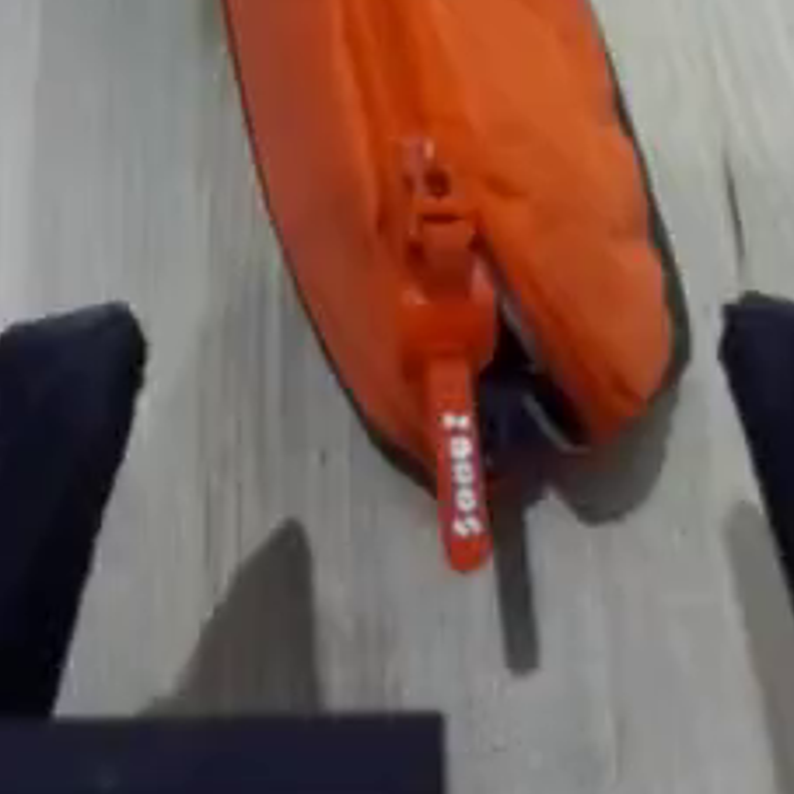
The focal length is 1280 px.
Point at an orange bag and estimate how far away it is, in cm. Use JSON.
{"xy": [445, 141], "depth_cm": 23.5}
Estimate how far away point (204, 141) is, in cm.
34.1
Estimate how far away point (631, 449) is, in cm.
29.6
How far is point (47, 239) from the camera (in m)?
0.33
